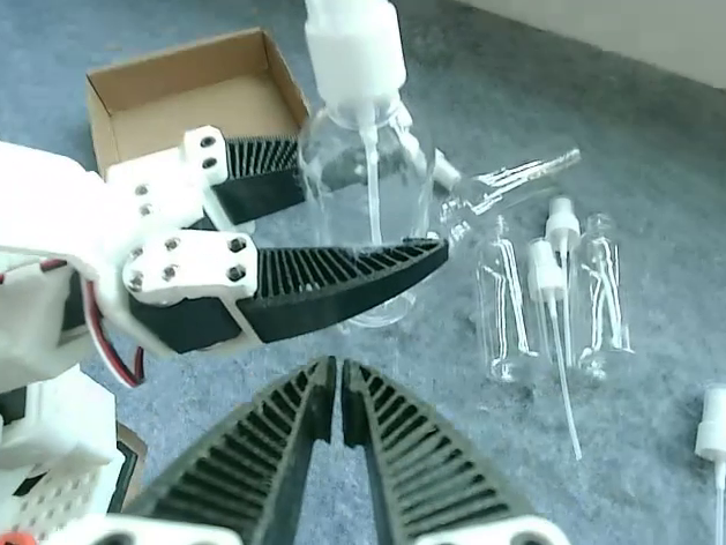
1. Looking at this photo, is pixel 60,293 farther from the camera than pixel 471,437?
no
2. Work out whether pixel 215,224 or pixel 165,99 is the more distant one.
pixel 165,99
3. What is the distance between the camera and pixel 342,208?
~15.4 cm
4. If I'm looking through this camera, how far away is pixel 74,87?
~48.4 cm
